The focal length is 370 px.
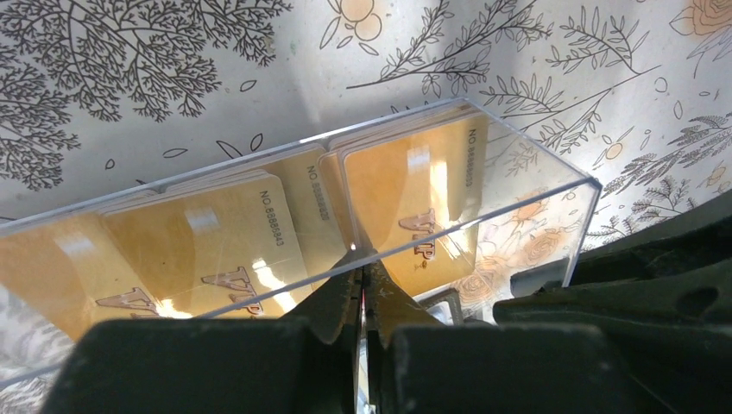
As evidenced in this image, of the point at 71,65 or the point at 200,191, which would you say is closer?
the point at 71,65

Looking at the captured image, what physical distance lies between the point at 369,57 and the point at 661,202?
21.3 cm

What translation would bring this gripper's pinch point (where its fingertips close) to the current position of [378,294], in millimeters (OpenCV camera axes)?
(5, 3, -53)

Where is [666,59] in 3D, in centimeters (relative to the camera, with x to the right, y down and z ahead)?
(12.8, -6.5, 15.8)

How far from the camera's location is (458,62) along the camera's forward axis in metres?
0.13

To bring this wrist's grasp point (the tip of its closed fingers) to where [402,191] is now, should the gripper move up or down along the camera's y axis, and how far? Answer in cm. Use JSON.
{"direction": "up", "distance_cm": 2.6}

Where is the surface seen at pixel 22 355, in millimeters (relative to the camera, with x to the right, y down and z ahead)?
(-133, 56, 142)

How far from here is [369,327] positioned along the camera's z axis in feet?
0.25

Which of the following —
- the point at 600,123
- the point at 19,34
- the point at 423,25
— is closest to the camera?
the point at 19,34

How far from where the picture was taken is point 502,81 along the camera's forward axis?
0.459 feet

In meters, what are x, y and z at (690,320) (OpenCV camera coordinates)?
(0.067, 0.023, 0.076)

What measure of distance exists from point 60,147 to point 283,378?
0.388 feet

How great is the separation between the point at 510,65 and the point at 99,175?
146 millimetres

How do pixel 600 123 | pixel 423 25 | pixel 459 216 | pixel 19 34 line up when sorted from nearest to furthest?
pixel 19 34, pixel 423 25, pixel 459 216, pixel 600 123

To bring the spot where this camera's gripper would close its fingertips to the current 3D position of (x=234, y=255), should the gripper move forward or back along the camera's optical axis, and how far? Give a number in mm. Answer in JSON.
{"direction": "back", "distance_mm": 18}

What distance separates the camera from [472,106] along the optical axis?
0.455ft

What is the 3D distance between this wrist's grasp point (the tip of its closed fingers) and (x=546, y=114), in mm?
98

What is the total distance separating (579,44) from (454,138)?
0.06 metres

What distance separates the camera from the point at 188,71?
0.11m

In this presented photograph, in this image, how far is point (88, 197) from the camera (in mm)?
120

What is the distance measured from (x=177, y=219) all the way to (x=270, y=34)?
66mm

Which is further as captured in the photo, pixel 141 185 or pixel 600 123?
pixel 600 123

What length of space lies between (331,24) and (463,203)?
7.9 centimetres

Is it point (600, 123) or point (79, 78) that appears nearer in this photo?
point (79, 78)

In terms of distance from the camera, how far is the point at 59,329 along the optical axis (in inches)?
5.33

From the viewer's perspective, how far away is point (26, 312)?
131 mm

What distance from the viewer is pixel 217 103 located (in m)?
0.11
